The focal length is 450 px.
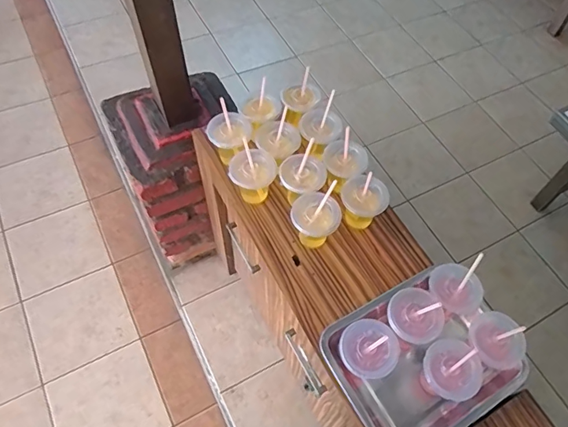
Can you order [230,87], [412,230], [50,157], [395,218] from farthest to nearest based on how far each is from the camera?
[230,87]
[50,157]
[412,230]
[395,218]

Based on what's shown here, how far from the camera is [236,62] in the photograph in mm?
2014

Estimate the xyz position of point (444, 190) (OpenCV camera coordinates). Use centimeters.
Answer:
(62.3, -8.9, 169.3)

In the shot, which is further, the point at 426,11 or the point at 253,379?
the point at 426,11

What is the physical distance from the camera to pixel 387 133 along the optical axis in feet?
6.015

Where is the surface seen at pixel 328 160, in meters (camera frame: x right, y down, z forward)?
(0.091, -0.107, 0.903)

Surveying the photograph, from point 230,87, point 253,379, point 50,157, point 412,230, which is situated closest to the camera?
point 253,379

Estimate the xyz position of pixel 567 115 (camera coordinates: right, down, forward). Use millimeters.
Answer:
(874, -301, 1318)

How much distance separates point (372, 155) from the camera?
68.55 inches

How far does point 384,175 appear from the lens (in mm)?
1715

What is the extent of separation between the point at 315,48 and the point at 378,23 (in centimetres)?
37.8

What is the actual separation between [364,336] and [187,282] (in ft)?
2.899

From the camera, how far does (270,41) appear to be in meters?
2.056

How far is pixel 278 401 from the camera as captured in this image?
1.293 metres

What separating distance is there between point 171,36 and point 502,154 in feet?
4.508

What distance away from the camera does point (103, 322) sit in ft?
4.907

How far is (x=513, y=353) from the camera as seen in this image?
2.275ft

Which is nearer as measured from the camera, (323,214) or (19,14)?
(323,214)

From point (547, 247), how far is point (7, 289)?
6.104 ft

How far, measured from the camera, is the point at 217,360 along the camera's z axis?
1.352 meters

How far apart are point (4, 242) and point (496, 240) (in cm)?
174.0

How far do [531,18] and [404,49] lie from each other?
27.39 inches

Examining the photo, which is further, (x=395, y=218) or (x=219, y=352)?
(x=219, y=352)
